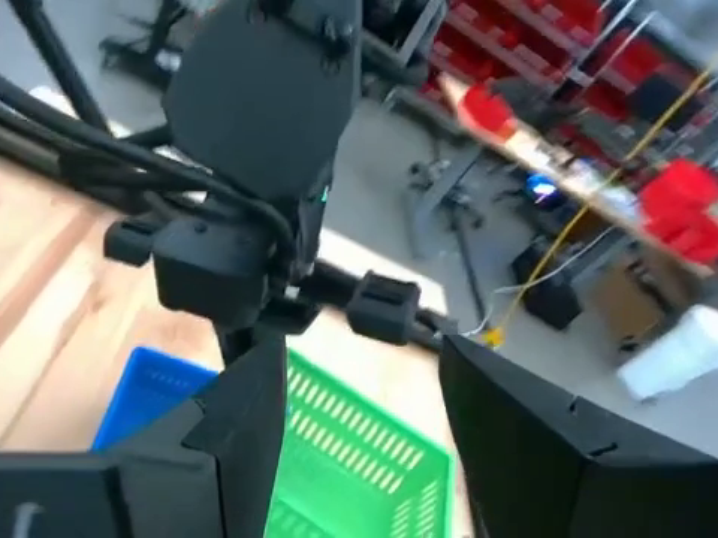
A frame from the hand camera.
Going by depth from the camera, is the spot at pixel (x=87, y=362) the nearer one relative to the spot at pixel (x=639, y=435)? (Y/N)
N
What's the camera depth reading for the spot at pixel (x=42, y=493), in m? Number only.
0.03
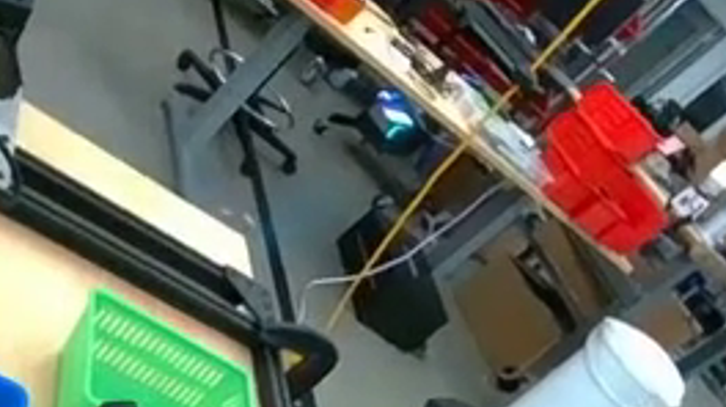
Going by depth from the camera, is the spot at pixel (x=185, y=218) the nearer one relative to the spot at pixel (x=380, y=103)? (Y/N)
Y
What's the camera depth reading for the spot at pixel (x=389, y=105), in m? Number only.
4.17
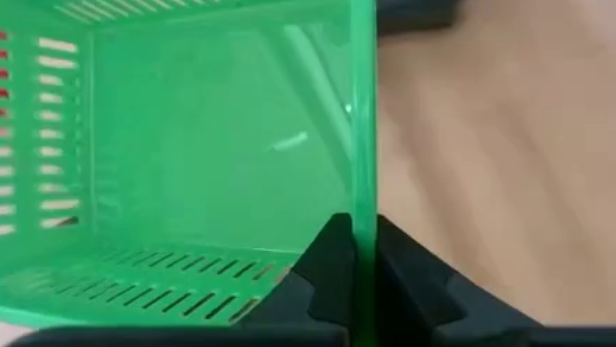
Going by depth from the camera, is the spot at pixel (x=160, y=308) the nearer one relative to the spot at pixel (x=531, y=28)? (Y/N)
Y
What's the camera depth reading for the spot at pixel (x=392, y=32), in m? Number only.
0.33
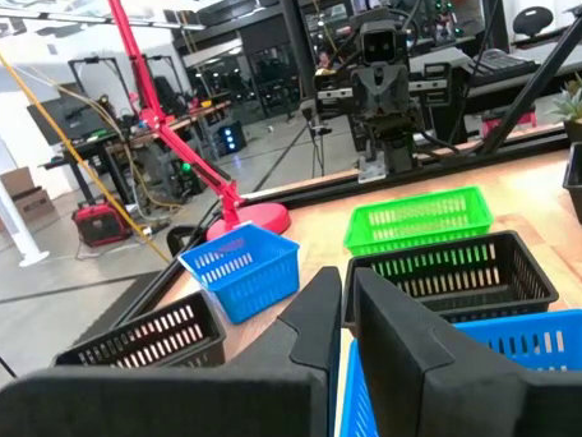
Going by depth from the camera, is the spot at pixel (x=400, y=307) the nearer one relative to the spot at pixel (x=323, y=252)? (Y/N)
Y
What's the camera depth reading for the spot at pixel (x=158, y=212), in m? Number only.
4.95
